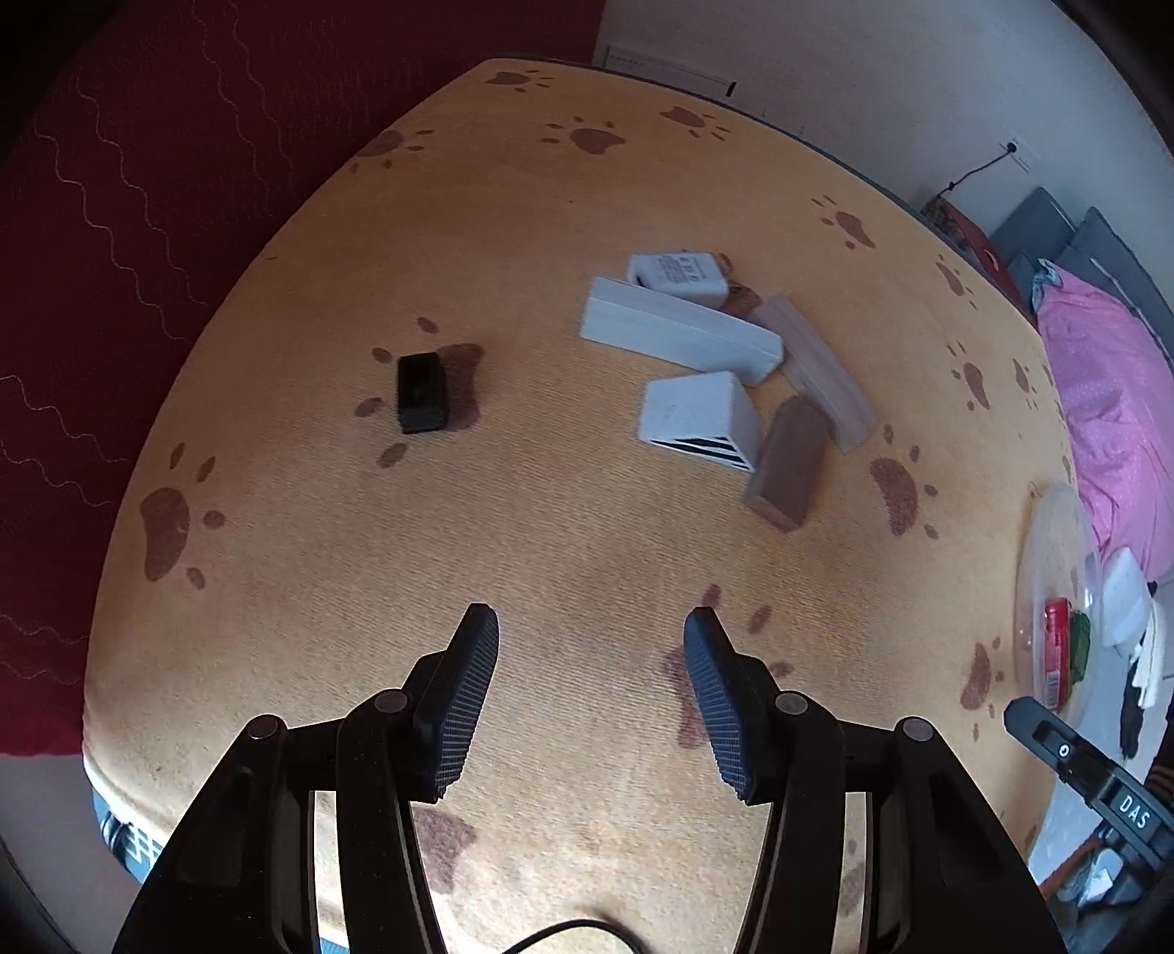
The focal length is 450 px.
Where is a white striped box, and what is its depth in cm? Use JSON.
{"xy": [698, 420], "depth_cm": 17.9}
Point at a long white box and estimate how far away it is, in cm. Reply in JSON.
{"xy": [679, 331], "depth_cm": 18.4}
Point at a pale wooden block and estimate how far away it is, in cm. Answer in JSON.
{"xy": [815, 368], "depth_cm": 20.6}
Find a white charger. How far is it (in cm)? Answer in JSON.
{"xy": [679, 277], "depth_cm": 19.8}
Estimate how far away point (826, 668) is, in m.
0.18
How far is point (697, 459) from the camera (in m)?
0.20
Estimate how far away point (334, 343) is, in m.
0.18
